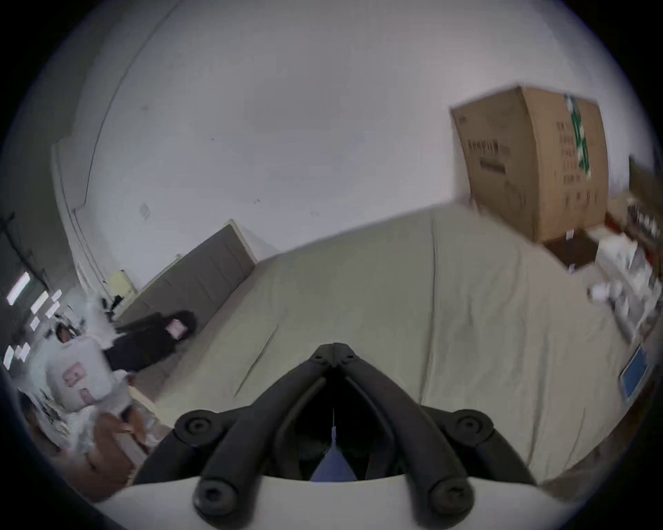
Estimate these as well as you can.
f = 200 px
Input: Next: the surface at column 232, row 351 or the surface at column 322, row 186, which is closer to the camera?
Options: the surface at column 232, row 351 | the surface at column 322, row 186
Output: the surface at column 232, row 351
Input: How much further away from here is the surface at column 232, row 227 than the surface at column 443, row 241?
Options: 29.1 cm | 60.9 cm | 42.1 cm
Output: 60.9 cm
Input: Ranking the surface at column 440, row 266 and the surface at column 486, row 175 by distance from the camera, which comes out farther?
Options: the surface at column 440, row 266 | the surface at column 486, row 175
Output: the surface at column 486, row 175
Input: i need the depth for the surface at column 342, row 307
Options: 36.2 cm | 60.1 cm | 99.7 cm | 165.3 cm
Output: 60.1 cm
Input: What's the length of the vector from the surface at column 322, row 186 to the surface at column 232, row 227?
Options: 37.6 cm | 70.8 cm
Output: 70.8 cm
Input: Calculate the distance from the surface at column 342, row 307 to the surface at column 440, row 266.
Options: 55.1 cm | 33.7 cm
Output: 33.7 cm
